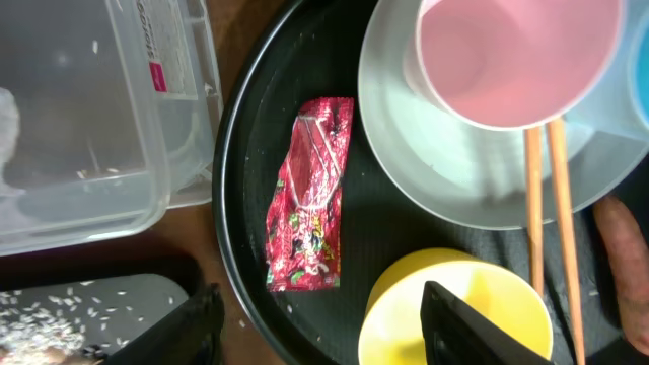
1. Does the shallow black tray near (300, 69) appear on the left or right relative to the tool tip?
left
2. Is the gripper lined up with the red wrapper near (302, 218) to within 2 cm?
no
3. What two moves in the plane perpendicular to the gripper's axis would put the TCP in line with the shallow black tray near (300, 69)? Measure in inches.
left 0.6; up 1.7
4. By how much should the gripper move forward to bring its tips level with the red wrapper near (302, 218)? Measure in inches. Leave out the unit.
4.7
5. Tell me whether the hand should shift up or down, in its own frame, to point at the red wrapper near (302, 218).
down
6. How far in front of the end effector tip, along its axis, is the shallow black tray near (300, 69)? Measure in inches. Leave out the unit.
6.1
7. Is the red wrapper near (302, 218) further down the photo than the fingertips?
no
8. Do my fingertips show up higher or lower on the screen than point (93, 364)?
higher
